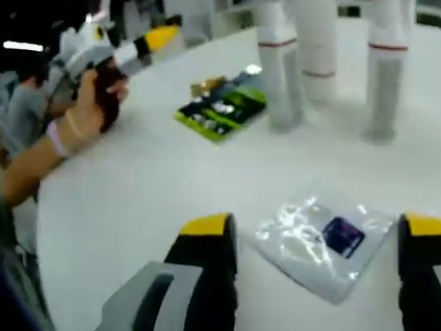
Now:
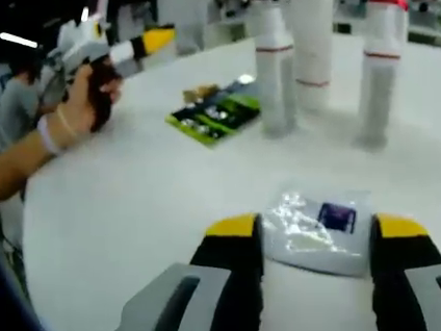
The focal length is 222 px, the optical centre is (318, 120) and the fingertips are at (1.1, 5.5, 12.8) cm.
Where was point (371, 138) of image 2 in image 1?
[379, 132]
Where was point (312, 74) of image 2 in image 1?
[318, 65]
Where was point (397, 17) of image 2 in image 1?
[403, 5]
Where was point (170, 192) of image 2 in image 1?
[180, 191]
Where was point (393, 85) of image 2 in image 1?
[401, 78]
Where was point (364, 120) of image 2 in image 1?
[372, 113]
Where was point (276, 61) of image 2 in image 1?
[278, 56]
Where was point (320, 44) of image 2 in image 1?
[325, 34]
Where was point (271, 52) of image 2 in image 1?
[274, 47]
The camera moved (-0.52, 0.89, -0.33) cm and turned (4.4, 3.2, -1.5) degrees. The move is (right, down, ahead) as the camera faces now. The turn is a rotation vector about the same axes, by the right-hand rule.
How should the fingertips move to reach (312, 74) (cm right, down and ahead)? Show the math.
Match in image 1: (318, 65)
Lens distortion: small
Corrected for the turn = (318, 65) rotated by (-4.4, -3.2, 1.5) degrees = (307, 83)
Disparity in y = 83 - 74 = 9 px, too small to triangulate
Depth ≈ 23.5 cm
Right of the camera = (x - centre x) * depth / focal length = (312 - 318) * 23.5 / 222 = -0.6 cm
Down from the camera = (y - centre y) * depth / focal length = (74 - 120) * 23.5 / 222 = -4.9 cm
Offset = (right, down, depth) - fingertips = (-0.6, -4.9, 23.5) - (1.1, 5.5, 12.8) = (-1.7, -10.4, 10.7) cm
Would closing now pinch that exact spot? no
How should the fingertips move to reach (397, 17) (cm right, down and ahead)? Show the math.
Match in image 1: (403, 5)
Lens distortion: too large to triangulate
Depth ≈ 15.1 cm
Right of the camera ≈ 6.1 cm
Down from the camera ≈ -8.0 cm
Offset = (right, down, depth) - fingertips = (6.1, -8.0, 15.1) - (1.1, 5.5, 12.8) = (5.0, -13.5, 2.3) cm
Would closing now pinch that exact spot? no
